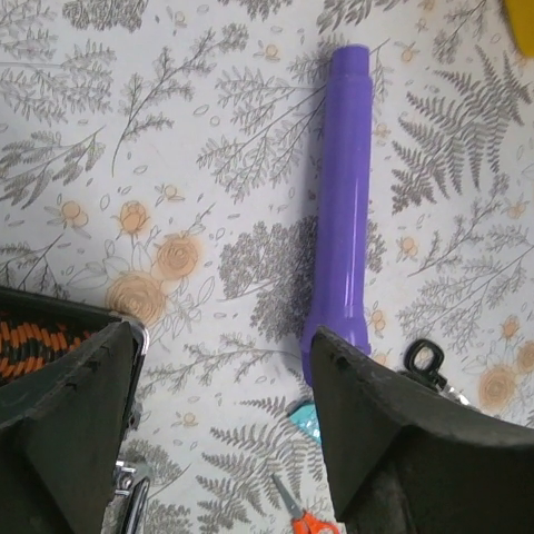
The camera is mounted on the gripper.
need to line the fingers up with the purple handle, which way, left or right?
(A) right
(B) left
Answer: (A) right
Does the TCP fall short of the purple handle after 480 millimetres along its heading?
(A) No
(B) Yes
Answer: (A) No
